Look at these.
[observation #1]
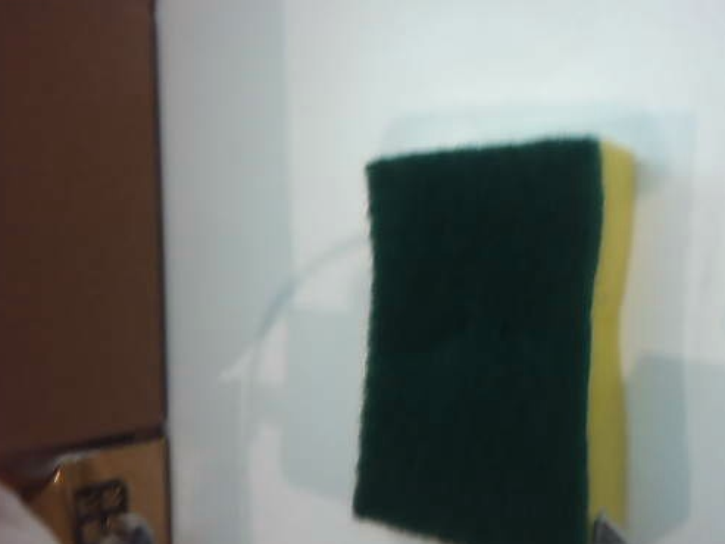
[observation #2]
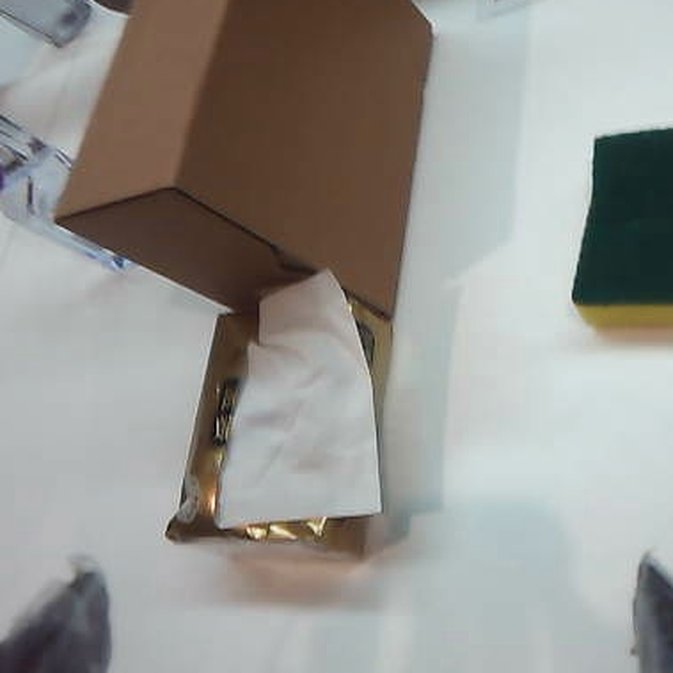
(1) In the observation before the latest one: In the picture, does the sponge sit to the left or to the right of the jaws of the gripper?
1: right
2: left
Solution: 1
